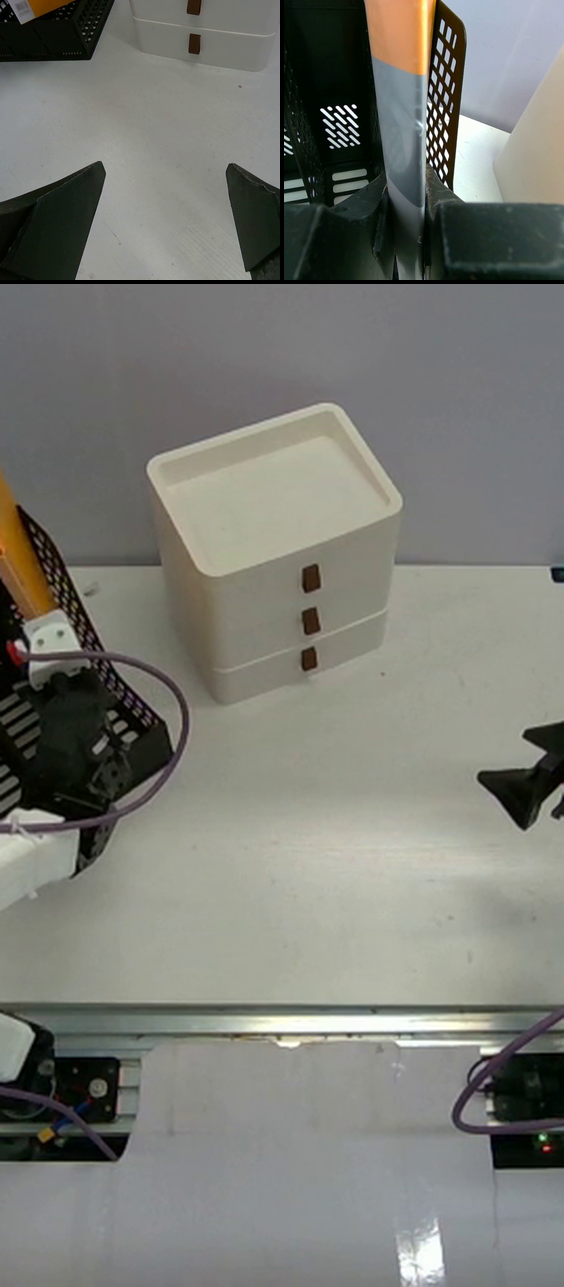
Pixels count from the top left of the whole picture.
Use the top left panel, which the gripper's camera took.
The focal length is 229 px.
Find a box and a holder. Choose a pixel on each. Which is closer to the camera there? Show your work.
Box: pixel (221, 35), depth ≈ 39.6 cm
Holder: pixel (58, 35), depth ≈ 44.5 cm
Compare the depths: 39.6 < 44.5
Closer to the camera: box
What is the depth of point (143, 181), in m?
0.34
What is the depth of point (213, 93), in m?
0.42
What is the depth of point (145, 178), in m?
0.34
